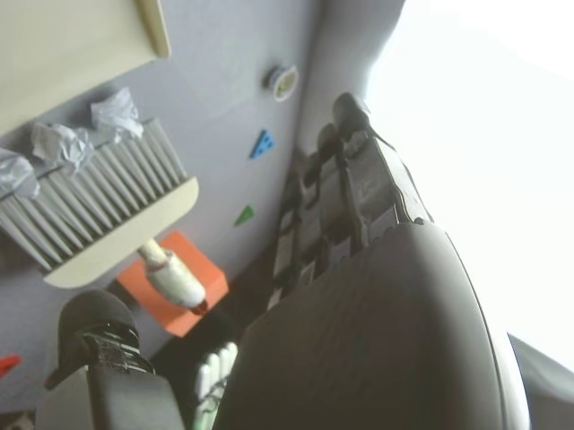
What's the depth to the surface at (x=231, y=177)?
47.5 cm.
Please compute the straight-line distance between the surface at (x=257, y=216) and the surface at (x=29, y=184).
49.8 cm.
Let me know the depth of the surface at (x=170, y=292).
33.4 cm.
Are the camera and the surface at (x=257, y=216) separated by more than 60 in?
No.
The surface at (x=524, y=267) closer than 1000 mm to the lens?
Yes.
